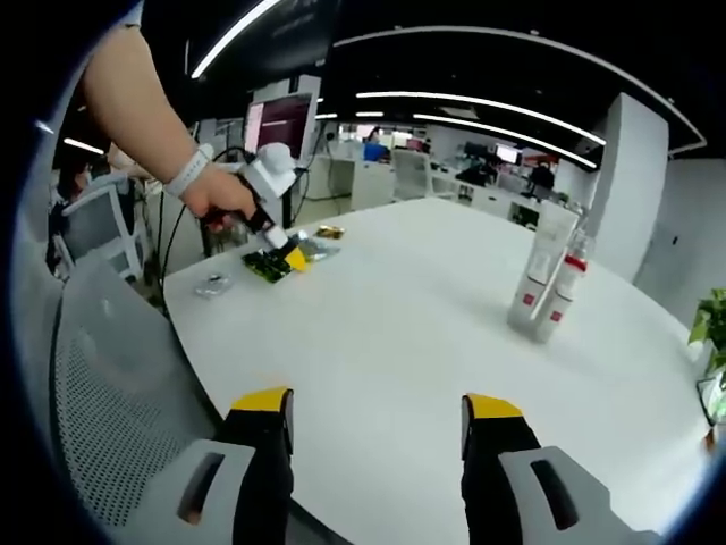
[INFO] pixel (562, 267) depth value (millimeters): 259
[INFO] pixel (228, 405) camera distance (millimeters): 166
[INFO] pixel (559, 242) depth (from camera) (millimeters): 260
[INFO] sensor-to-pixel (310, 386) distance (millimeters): 205
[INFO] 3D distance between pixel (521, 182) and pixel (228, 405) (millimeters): 3971
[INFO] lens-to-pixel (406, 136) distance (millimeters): 4915
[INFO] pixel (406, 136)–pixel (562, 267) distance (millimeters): 5838
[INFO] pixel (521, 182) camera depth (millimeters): 2939
